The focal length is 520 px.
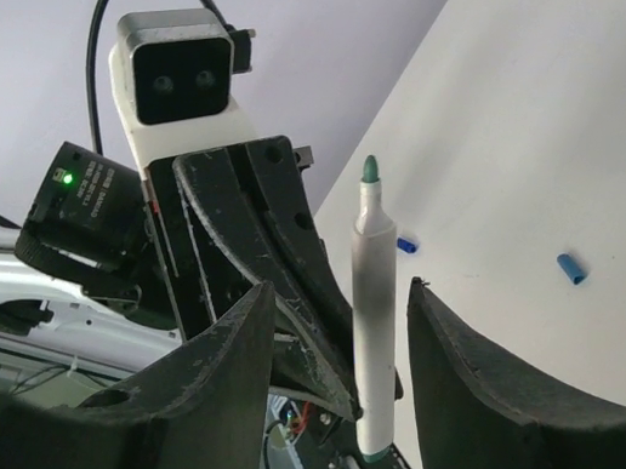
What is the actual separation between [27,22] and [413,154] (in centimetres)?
55.2

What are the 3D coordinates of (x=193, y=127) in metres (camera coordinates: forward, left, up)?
(0.237, 0.053, 0.048)

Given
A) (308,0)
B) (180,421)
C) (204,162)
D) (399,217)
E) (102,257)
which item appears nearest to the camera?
(180,421)

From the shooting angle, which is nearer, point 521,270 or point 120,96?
point 120,96

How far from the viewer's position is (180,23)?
0.213m

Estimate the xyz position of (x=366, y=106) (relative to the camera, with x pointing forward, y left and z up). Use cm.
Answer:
(93.3, -9.8, 23.0)

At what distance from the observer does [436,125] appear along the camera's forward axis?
72.4cm

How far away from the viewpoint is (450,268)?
1.933ft

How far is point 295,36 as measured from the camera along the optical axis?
84.5 cm

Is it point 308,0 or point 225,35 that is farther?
point 308,0

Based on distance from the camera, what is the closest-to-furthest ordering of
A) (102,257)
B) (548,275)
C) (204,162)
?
(204,162) → (102,257) → (548,275)

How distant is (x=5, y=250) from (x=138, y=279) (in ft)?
0.601

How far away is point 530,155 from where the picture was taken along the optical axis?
1.830 ft

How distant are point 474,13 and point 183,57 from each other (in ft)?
2.203

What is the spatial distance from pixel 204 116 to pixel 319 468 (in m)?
0.512

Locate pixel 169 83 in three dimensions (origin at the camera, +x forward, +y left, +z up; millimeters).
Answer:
(219, 59, 63)

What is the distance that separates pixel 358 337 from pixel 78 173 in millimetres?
199

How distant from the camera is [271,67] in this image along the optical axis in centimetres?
85.1

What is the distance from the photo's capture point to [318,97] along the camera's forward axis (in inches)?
35.29

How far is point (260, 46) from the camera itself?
0.834m

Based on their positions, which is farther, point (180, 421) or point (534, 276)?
point (534, 276)

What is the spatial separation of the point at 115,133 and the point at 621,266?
69.9cm

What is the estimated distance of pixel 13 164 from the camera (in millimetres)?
778
